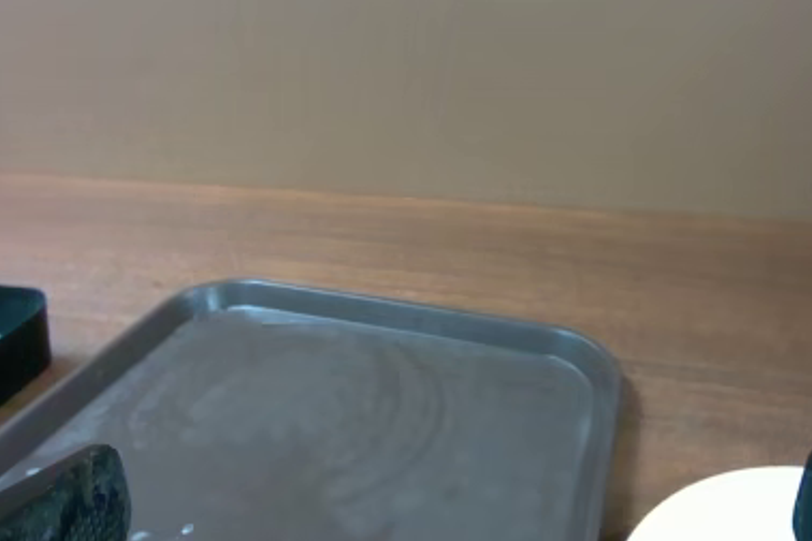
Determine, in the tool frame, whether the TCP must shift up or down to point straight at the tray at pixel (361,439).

Down.

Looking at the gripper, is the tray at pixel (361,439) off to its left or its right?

Left.

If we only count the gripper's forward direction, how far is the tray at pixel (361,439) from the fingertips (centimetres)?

21.0 cm.

